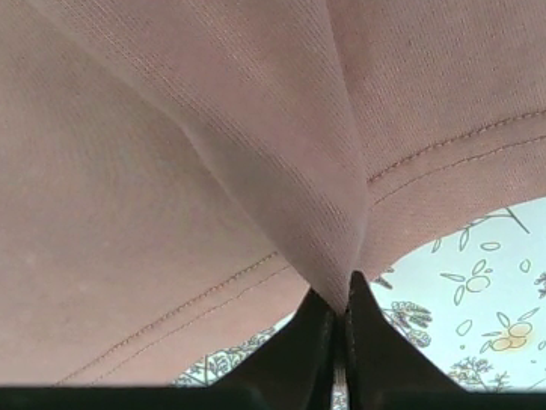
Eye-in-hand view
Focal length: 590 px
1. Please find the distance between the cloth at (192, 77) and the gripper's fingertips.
Around 0.065 metres.
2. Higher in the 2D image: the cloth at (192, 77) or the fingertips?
The cloth at (192, 77).
